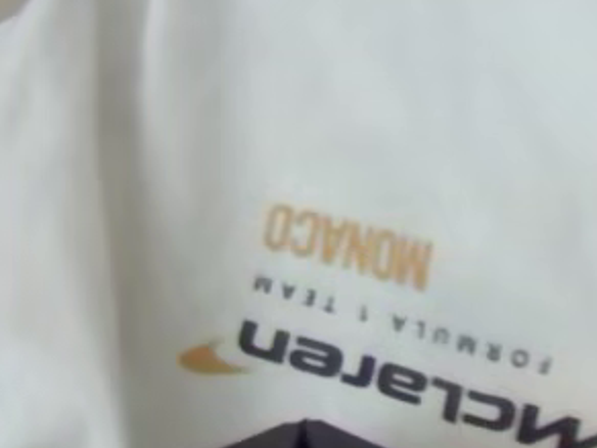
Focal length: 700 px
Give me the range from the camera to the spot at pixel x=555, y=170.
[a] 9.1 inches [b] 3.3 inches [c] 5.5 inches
c
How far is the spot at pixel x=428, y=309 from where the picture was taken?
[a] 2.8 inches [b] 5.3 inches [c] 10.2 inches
b
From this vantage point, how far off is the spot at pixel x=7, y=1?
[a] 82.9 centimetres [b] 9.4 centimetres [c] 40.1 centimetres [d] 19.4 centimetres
d
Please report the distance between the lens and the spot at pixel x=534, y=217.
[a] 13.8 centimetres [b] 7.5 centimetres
a
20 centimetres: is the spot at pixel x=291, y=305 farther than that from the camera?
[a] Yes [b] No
b
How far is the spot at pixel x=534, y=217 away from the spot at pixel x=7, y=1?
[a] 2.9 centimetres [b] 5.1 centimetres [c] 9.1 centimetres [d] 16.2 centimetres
d
